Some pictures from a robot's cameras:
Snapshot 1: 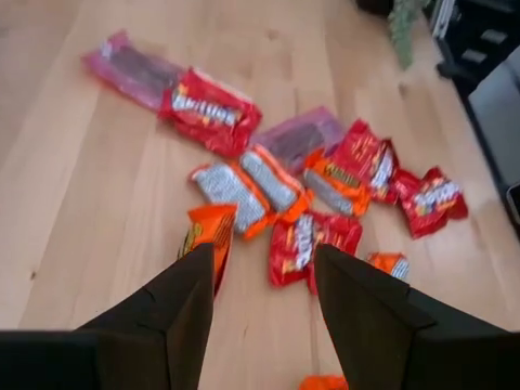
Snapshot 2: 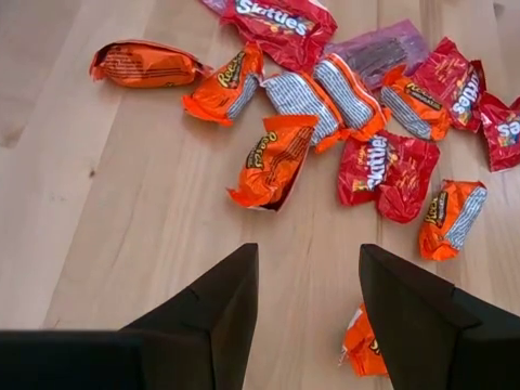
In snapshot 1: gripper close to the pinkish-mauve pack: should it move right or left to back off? Right.
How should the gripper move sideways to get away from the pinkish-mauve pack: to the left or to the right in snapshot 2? Left.
